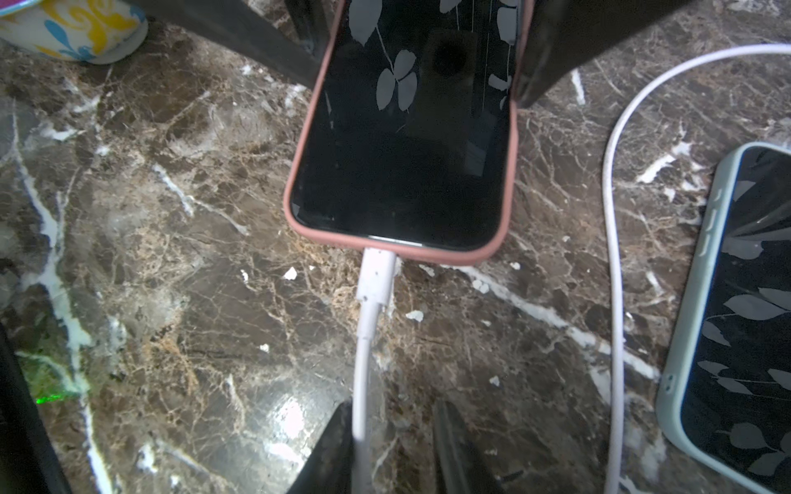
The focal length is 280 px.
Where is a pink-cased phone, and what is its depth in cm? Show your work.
Location: (407, 141)
Endpoints: (307, 121), (515, 133)
Apparent span = √((515 − 307)² + (133 − 121)²) = 208 px
True span ≈ 6.6 cm
Depth = focal length × true span ÷ apparent span = 280 × 6.6 ÷ 208 = 8.9 cm
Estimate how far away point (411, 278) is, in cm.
14.0
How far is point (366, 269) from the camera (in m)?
0.085
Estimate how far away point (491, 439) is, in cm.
11.8
